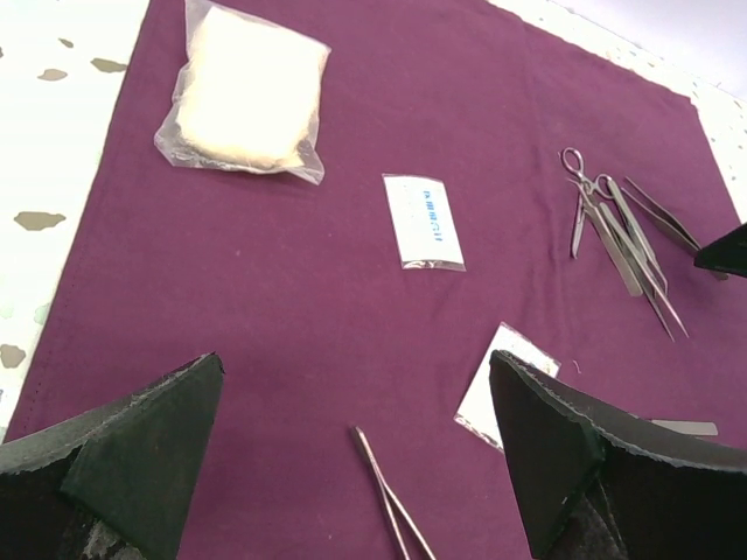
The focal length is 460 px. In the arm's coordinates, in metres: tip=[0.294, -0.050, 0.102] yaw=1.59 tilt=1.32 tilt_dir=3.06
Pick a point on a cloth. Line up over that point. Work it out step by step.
Cloth: at (273, 273)
Going straight down, the gripper lands at: (291, 409)
Offset right in the picture ≈ -0.016 m
Offset up in the picture ≈ 0.071 m
Picture right, in the arm's axes = (cos(yaw), sin(yaw)) = (cos(1.59), sin(1.59)) = (-0.019, 1.000)
Picture up, in the arm's axes = (-sin(yaw), cos(yaw)) = (-1.000, -0.019)
Move = offset right × picture right + offset up × picture up = -0.016 × (-0.019, 1.000) + 0.071 × (-1.000, -0.019) = (-0.071, -0.017) m
Target = tip + move = (0.294, -0.050) + (-0.071, -0.017) = (0.223, -0.067) m
Length of the move = √((-0.071)² + (-0.017)²) = 0.073 m
Lined up to begin with (within 0.02 m)? 0.073 ≥ 0.02, so no
